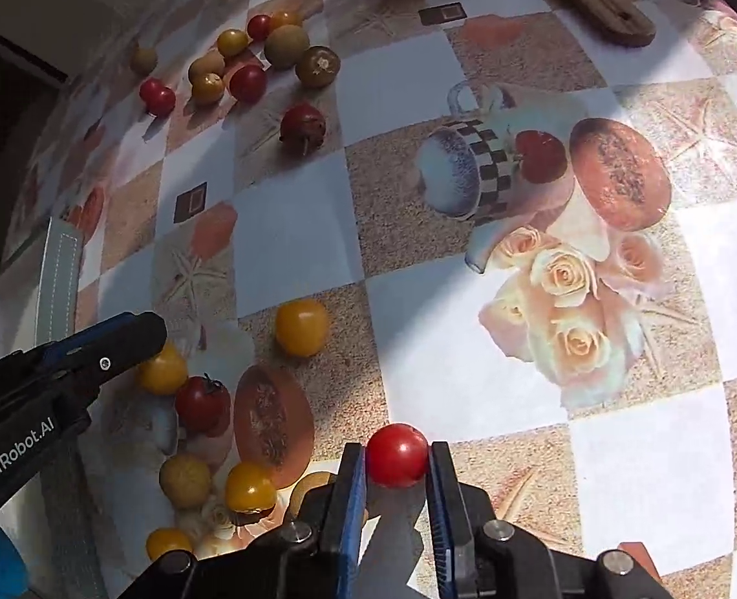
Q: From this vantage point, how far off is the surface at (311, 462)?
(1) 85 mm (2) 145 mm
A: (2) 145 mm
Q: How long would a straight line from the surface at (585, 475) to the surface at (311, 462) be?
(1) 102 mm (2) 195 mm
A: (1) 102 mm
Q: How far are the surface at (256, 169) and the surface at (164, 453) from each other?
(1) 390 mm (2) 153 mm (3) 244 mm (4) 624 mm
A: (2) 153 mm
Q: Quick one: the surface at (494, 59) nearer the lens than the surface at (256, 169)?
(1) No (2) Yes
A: (2) Yes
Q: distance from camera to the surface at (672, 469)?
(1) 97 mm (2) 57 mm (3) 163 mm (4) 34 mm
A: (1) 97 mm
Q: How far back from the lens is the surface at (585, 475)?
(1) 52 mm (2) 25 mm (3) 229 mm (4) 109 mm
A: (4) 109 mm
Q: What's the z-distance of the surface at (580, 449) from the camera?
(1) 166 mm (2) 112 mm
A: (2) 112 mm
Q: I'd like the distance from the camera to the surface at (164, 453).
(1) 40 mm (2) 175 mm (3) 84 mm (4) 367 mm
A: (2) 175 mm
